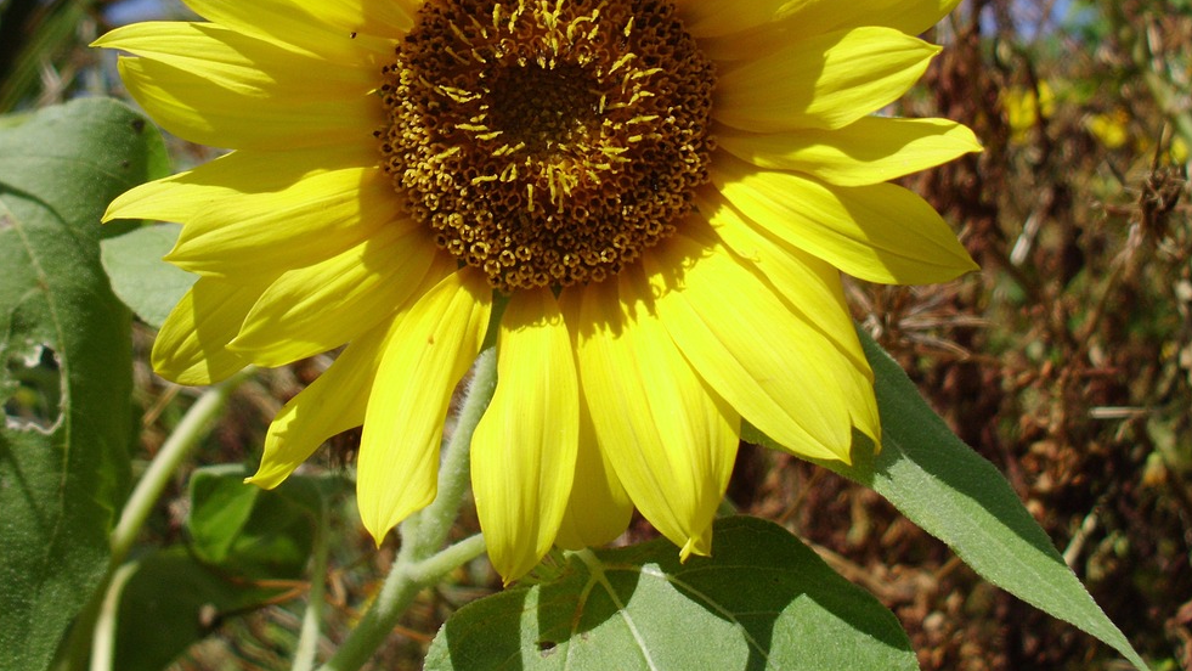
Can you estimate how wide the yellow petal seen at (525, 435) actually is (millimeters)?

about 13 mm

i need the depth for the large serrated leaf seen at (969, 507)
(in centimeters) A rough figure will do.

about 21 cm

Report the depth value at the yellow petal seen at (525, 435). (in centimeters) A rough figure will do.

about 22 cm

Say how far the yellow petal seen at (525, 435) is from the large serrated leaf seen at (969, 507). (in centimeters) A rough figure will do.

about 6 cm

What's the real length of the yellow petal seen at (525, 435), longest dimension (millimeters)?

about 39 mm

